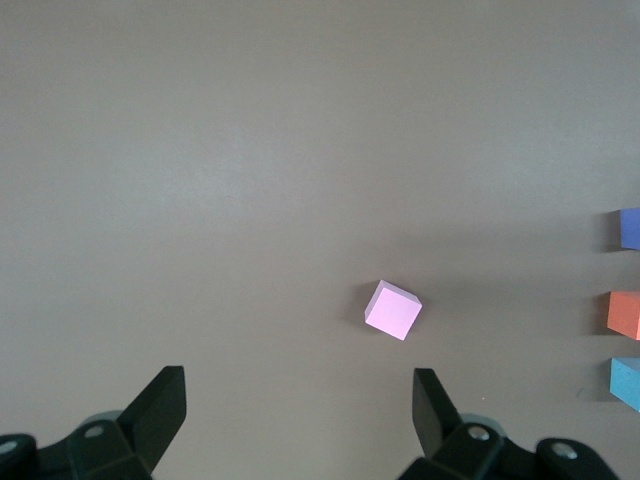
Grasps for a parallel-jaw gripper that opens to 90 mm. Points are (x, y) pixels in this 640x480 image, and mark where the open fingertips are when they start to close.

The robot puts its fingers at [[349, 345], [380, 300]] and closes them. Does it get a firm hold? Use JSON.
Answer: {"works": false, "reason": "finger_hits_object"}

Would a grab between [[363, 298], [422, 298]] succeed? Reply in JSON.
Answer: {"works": true}

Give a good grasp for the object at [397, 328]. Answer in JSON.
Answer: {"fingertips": [[377, 331], [403, 283]]}

